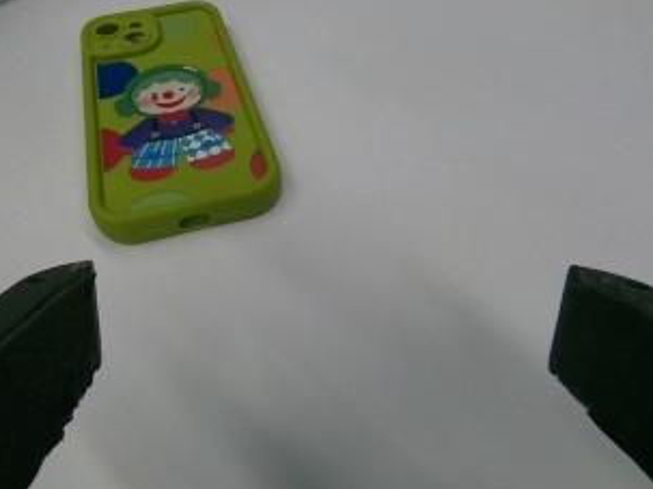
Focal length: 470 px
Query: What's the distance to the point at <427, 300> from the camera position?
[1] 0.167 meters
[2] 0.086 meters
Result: [1] 0.167 meters
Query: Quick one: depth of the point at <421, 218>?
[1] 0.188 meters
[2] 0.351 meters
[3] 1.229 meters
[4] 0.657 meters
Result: [1] 0.188 meters
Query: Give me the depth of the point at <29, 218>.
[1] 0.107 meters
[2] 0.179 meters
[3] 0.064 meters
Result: [2] 0.179 meters
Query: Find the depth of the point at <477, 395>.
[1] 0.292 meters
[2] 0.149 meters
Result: [2] 0.149 meters
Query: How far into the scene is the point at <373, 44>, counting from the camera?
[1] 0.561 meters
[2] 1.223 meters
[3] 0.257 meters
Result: [3] 0.257 meters
